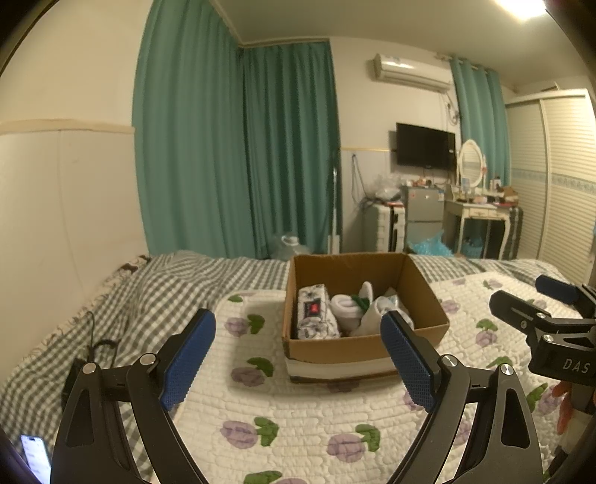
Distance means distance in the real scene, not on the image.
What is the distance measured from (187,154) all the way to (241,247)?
102.7 centimetres

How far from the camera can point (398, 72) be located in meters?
1.562

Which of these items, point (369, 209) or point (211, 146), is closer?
point (211, 146)

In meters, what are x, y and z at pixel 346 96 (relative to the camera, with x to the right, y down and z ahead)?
(0.500, -1.505, 1.839)

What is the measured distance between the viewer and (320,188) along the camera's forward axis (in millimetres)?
2198

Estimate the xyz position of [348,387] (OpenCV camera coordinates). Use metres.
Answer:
(0.074, 0.193, 0.276)

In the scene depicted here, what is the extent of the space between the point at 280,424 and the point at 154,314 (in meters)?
0.253

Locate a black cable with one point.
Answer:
(97, 346)

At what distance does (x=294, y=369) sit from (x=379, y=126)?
2.270 meters

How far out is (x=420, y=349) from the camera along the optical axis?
7.6 centimetres

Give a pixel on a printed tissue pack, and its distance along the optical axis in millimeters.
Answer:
(315, 312), 294 millimeters

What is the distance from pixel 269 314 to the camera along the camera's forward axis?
0.408 m

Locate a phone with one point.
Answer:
(35,456)

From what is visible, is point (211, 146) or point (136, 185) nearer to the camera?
point (136, 185)

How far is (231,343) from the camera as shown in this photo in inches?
13.64

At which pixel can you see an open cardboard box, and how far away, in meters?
(428,293), 0.304 meters

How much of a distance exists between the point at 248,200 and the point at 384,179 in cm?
131.1

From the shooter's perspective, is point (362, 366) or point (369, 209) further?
point (369, 209)

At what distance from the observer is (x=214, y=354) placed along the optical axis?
31.8cm

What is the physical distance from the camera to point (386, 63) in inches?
59.91

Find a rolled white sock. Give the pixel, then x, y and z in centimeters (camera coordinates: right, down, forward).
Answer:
(344,305), at (7.2, 8.1, 32.9)

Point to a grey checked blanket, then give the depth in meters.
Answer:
[148,293], 0.346 meters

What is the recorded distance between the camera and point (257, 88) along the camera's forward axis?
1879mm
